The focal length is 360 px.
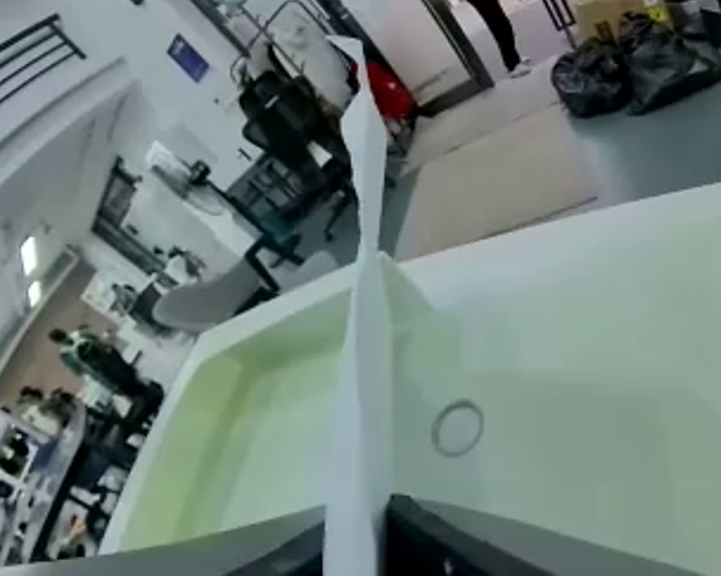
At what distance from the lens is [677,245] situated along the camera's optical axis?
0.445 feet

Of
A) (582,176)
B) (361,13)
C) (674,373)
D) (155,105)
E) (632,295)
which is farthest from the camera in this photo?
(155,105)

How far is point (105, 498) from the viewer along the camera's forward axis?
243.8 centimetres

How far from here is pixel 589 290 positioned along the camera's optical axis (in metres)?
0.16

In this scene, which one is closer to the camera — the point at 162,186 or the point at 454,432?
the point at 454,432

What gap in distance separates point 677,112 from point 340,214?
2.27 metres

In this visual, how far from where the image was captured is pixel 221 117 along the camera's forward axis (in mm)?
3420

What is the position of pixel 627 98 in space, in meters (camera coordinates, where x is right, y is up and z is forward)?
(1.261, 0.957, 1.390)

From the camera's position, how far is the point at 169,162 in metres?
3.62

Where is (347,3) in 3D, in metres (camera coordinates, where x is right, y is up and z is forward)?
(-0.138, 2.327, 2.571)

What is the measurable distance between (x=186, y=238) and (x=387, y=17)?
11.232 feet

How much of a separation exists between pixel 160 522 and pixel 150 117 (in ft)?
15.20

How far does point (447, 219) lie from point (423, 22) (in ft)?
6.12

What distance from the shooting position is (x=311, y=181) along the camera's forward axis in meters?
2.31

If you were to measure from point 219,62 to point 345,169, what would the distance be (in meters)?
1.85

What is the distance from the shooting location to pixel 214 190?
301.3 cm

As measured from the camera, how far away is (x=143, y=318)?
15.547 feet

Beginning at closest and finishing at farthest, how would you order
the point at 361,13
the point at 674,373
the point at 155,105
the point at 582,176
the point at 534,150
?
the point at 674,373 → the point at 582,176 → the point at 534,150 → the point at 361,13 → the point at 155,105

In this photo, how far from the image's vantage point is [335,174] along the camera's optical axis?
2334mm

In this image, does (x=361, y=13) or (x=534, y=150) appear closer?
(x=534, y=150)

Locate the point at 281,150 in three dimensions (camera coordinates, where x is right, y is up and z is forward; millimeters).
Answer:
(-503, 870, 2207)

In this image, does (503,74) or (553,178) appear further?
(503,74)

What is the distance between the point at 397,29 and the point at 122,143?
3.70 meters
